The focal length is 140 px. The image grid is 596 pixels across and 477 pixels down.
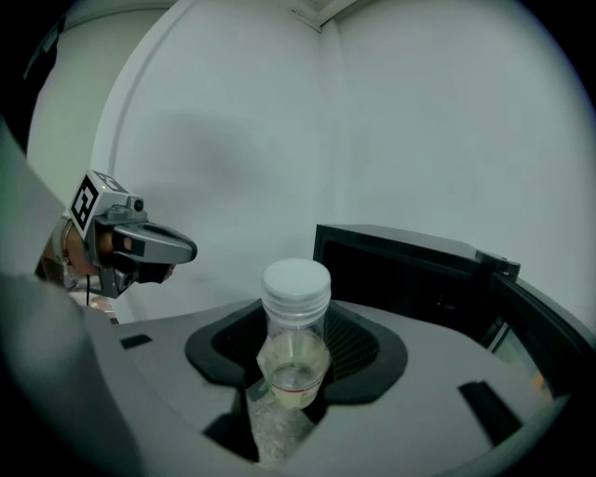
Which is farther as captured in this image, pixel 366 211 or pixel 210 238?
pixel 366 211

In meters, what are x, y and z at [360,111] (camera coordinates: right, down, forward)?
(0.312, -0.628, 0.536)

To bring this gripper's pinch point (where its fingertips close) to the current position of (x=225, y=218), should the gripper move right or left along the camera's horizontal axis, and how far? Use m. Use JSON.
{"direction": "left", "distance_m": 0.278}

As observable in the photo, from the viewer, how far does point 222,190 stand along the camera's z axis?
485 millimetres

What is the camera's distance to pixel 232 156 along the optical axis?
1.570 ft

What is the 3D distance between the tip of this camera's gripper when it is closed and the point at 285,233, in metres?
0.58

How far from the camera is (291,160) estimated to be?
24.86 inches

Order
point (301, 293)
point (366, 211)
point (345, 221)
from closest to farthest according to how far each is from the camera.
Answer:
point (301, 293), point (366, 211), point (345, 221)

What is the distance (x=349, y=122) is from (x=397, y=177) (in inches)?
15.72

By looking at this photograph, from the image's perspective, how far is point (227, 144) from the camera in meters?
0.46

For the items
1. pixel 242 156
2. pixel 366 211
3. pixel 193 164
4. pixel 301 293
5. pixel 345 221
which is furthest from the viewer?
pixel 345 221

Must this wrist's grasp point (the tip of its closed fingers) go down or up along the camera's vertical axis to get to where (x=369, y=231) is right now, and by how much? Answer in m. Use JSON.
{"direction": "up", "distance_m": 0.064}

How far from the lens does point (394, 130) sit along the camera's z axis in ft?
1.45

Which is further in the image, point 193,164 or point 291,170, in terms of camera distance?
point 291,170

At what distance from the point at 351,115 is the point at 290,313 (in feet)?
2.92

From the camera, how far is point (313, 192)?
0.74m

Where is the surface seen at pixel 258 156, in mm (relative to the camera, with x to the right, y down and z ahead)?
(-171, -339, 538)

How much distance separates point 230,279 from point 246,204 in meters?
0.33

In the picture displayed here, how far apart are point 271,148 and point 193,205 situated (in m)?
0.40

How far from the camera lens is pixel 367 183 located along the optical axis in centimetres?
57.7

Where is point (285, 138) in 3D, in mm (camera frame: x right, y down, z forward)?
(-64, -464, 588)

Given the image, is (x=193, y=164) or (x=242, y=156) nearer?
(x=193, y=164)

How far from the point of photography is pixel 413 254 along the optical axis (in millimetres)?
198

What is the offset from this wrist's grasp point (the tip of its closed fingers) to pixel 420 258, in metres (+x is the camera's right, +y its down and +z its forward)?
(0.209, -0.016, 0.083)

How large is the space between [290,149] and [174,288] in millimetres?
783

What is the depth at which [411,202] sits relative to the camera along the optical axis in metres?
0.44

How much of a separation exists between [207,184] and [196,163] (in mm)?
89
